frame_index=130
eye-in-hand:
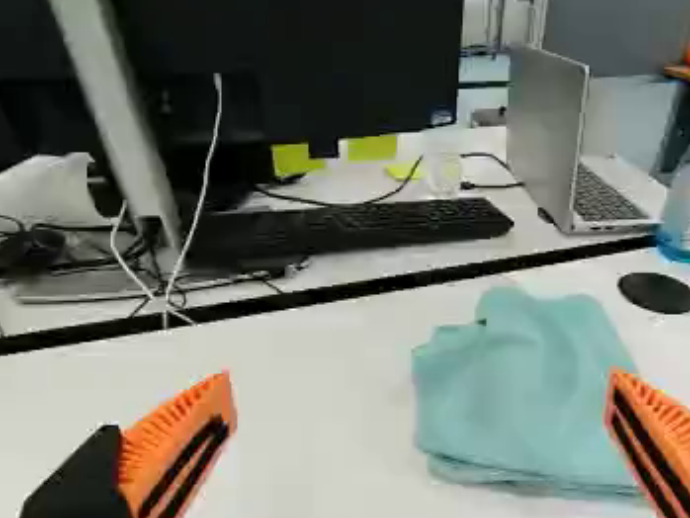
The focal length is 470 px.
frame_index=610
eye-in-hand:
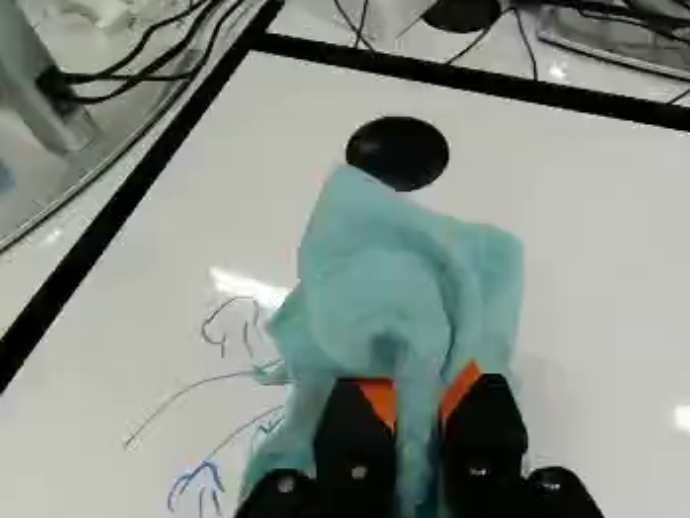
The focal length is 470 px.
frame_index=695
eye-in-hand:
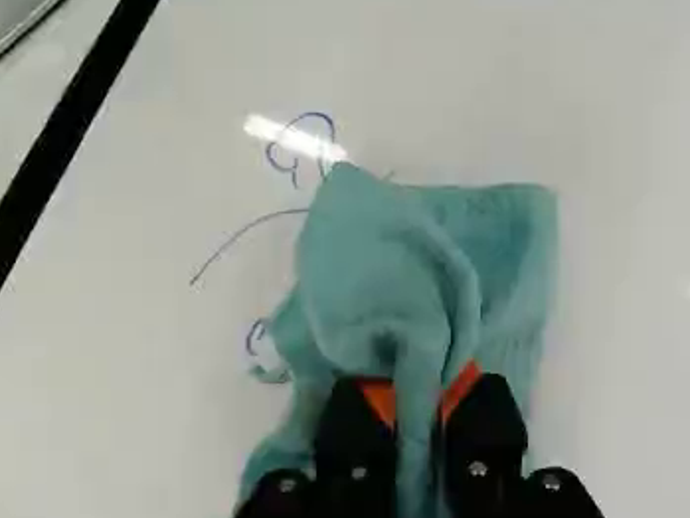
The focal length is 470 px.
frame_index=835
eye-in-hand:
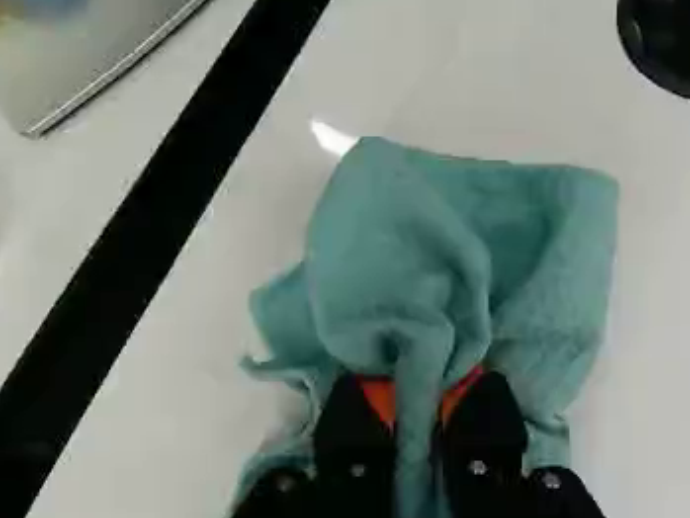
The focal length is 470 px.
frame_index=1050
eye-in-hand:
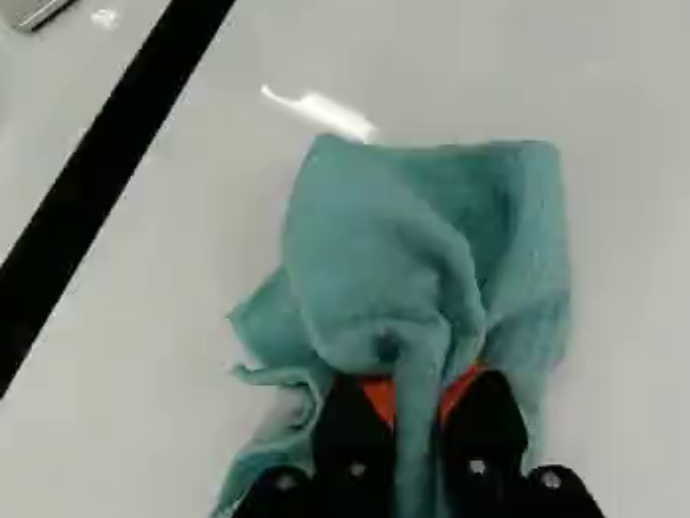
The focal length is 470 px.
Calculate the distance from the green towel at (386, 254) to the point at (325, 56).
approximately 137mm
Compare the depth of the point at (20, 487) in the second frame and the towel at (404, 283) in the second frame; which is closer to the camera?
the towel at (404, 283) in the second frame
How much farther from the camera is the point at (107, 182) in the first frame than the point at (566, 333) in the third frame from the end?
427mm
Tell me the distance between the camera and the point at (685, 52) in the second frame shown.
approximately 420mm
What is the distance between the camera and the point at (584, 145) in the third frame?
approximately 252mm
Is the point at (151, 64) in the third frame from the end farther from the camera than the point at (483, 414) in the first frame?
no
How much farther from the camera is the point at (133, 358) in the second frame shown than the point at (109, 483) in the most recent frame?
123mm
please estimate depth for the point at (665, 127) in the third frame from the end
approximately 247mm
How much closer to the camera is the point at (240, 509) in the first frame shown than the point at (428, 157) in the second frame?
61mm
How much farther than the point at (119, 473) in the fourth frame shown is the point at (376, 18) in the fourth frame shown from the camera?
approximately 44mm
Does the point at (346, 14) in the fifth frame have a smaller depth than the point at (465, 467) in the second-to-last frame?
no
